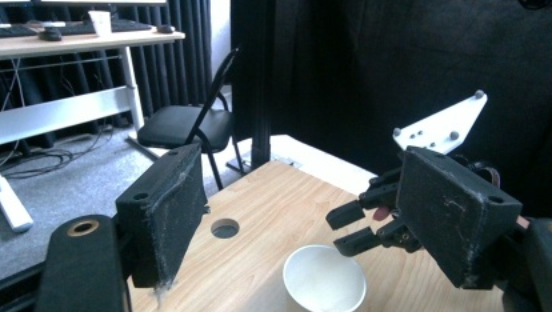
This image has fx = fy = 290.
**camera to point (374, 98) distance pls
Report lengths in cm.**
It's roughly 130 cm from the lens.

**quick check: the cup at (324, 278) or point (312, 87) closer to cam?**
The closer one is the cup at (324, 278).

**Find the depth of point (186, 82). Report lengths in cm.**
234 cm from the camera.

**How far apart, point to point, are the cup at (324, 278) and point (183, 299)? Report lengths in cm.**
Close to 20 cm.

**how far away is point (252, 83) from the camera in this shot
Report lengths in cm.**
Roughly 150 cm from the viewpoint.

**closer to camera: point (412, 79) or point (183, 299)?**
Point (183, 299), it seems.

